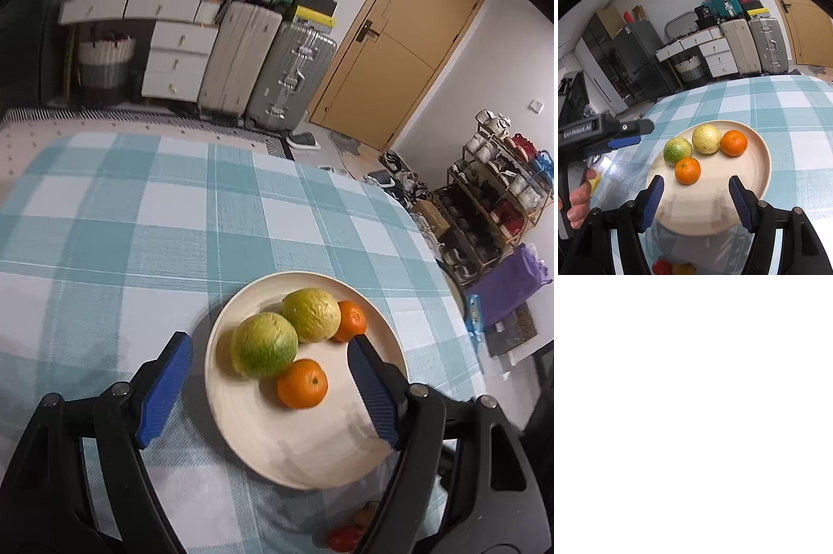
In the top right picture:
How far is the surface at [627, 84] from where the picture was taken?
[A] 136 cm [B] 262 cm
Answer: [B] 262 cm
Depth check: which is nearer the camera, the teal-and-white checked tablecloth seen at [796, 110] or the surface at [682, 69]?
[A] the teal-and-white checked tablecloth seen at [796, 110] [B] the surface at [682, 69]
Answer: [A] the teal-and-white checked tablecloth seen at [796, 110]
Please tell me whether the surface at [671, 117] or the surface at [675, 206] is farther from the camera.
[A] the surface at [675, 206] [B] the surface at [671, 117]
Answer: [B] the surface at [671, 117]
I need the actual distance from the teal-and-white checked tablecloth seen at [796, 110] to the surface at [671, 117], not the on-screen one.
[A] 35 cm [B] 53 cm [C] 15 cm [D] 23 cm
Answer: [A] 35 cm
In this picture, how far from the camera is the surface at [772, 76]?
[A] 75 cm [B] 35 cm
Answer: [B] 35 cm
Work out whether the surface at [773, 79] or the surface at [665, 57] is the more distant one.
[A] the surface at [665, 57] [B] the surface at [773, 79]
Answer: [A] the surface at [665, 57]
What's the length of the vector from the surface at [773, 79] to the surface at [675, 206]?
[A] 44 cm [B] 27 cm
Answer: [A] 44 cm
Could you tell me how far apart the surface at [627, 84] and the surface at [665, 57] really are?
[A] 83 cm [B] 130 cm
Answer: [B] 130 cm
